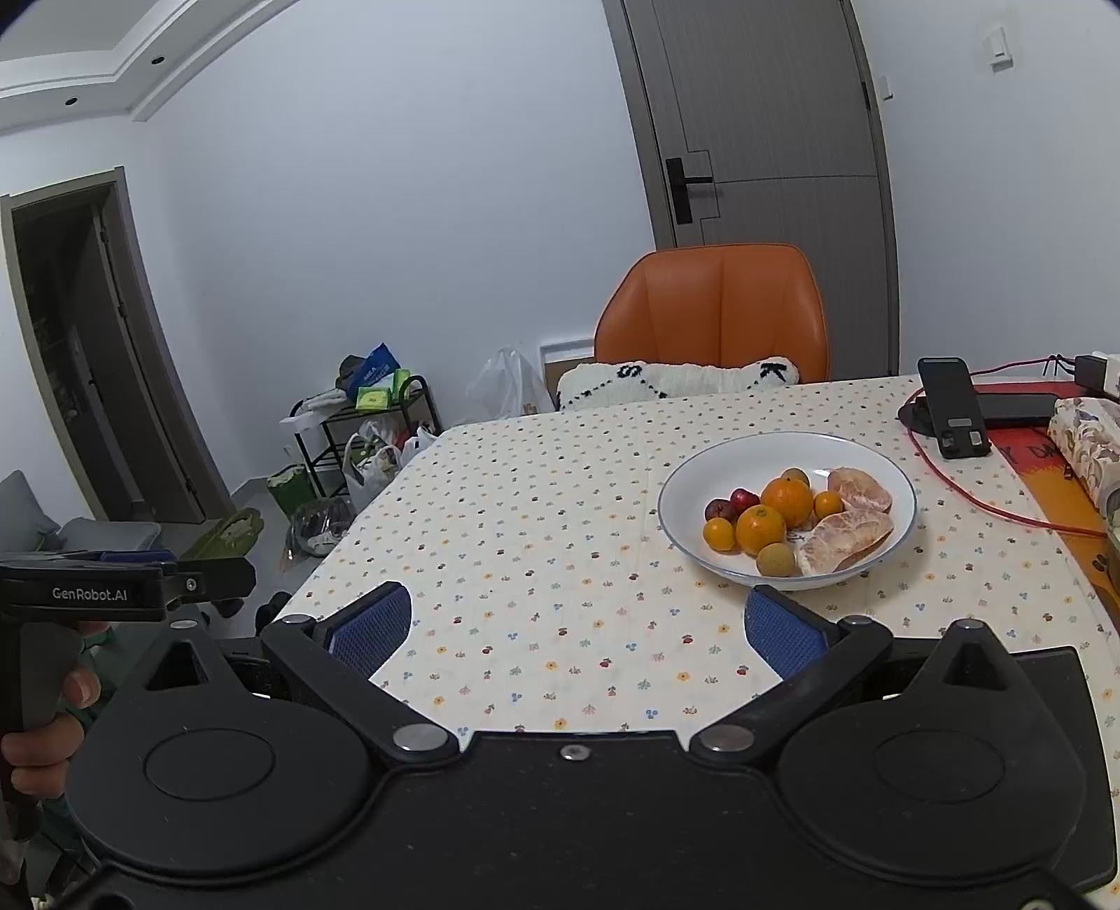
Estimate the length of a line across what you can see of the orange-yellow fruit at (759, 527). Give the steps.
Physical size ≈ 3.8 cm
Endpoints: (736, 540), (781, 516)
Size in the image = sqrt((781 - 736)^2 + (540 - 516)^2) = 51 px
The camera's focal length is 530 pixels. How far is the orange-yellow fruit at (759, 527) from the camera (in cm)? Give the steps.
Depth = focal length * physical size / size in the image = 530 * 3.8 / 51 = 39.5 cm
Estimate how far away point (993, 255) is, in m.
0.915
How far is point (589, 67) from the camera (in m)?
1.444
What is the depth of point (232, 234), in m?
1.922
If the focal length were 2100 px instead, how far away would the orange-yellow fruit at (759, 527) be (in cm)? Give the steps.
Depth = focal length * physical size / size in the image = 2100 * 3.8 / 51 = 156.5 cm
